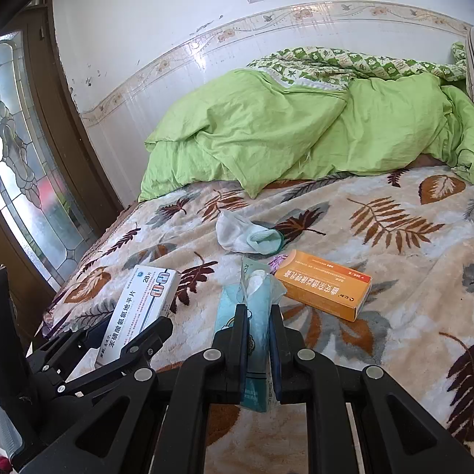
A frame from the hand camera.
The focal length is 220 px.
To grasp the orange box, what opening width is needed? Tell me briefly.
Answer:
About 5.4 centimetres, judging by the image.
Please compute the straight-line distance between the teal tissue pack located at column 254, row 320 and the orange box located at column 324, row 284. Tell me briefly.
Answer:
My estimate is 12.8 centimetres.
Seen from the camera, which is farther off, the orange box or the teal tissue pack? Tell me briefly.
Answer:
The orange box is deeper.
